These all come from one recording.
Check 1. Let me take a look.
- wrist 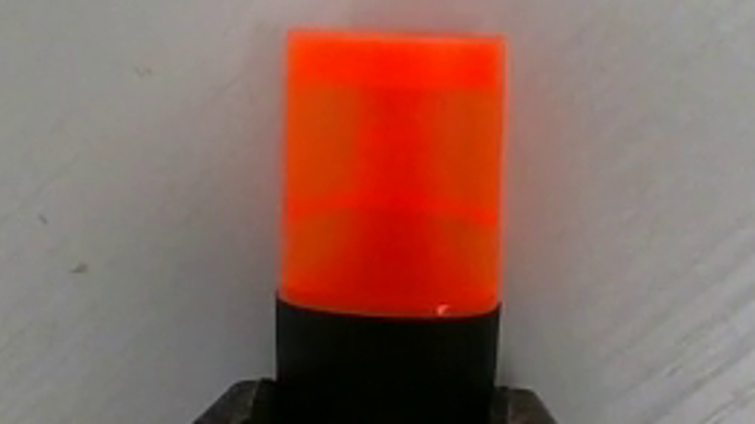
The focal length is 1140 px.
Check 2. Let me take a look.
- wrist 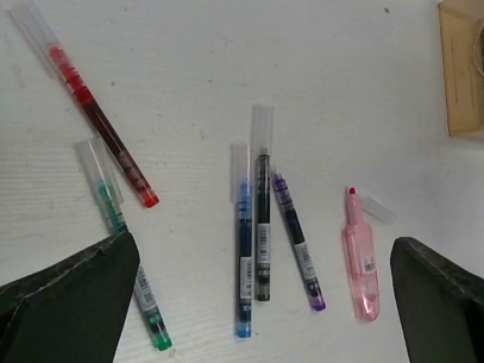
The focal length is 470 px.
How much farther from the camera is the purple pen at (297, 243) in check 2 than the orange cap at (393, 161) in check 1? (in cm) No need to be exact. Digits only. 24
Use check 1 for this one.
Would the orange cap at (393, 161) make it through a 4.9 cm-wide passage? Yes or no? yes
